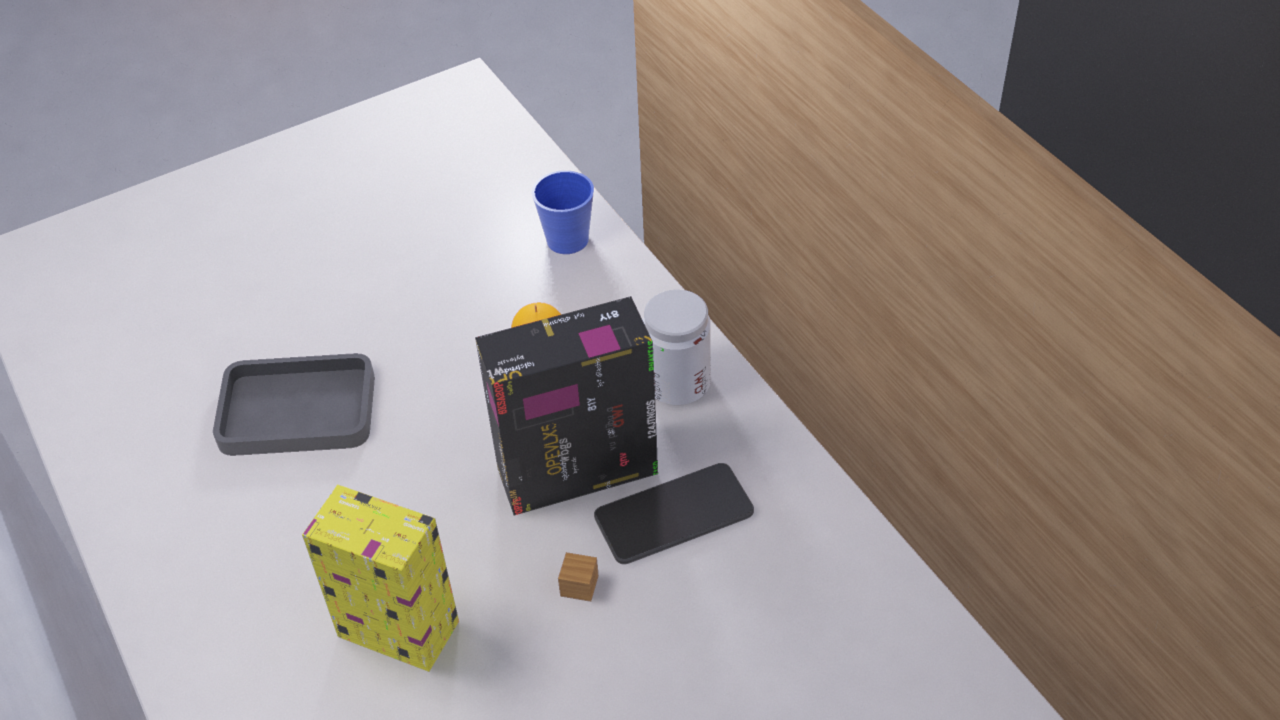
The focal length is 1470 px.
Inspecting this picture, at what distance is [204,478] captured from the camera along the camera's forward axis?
1.536 metres

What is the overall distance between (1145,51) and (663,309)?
4.250ft

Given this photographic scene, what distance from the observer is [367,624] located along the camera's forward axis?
1.352 m

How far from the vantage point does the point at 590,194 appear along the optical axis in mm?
1698

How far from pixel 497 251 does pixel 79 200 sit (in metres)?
1.542

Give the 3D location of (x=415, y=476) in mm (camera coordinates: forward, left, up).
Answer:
(1528, 234, -121)

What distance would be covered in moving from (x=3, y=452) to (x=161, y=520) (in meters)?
0.527

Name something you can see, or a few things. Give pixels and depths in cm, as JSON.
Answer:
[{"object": "box", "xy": [571, 403], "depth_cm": 139.4}]

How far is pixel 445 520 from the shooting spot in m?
1.489

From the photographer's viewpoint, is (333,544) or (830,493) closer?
(333,544)

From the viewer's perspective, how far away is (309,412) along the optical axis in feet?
5.211

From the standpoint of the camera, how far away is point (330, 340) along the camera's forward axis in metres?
1.664

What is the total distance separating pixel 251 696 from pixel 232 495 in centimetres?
24.2

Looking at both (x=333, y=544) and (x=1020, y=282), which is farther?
(x=1020, y=282)

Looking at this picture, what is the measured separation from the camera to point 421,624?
132.1cm

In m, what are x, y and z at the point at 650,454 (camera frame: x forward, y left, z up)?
(1.490, -0.011, -0.096)

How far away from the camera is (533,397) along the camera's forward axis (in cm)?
137.0

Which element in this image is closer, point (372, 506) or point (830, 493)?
point (372, 506)
